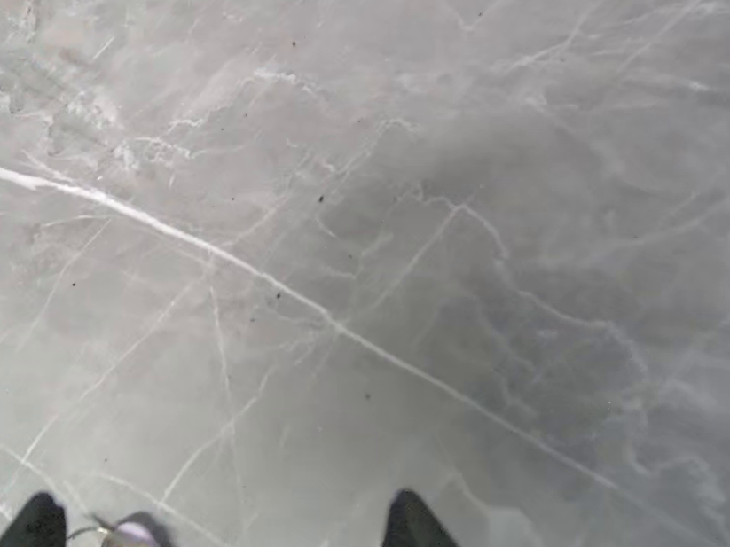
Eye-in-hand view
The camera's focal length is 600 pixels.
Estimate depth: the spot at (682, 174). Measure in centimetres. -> Approx. 17.8 centimetres
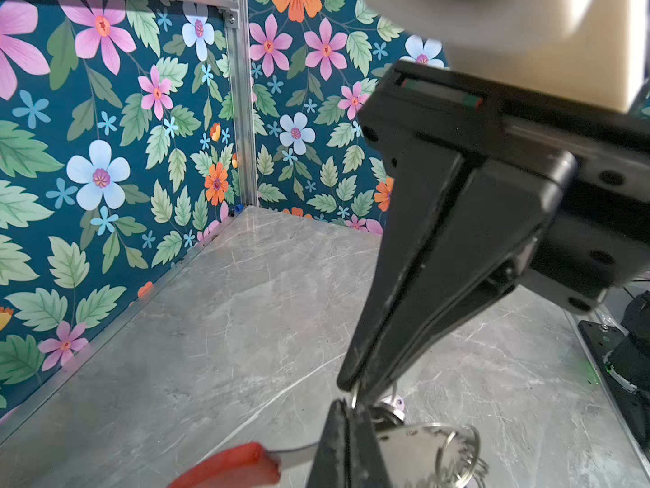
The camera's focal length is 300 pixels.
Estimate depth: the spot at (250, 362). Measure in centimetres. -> Approx. 42.8 centimetres
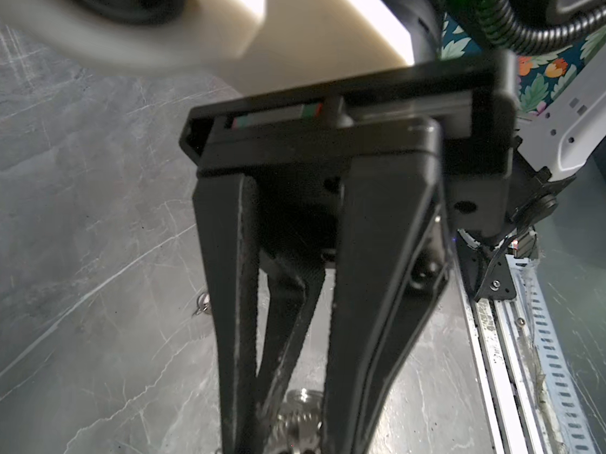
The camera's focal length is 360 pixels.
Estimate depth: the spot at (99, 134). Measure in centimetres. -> Approx. 49.4 centimetres
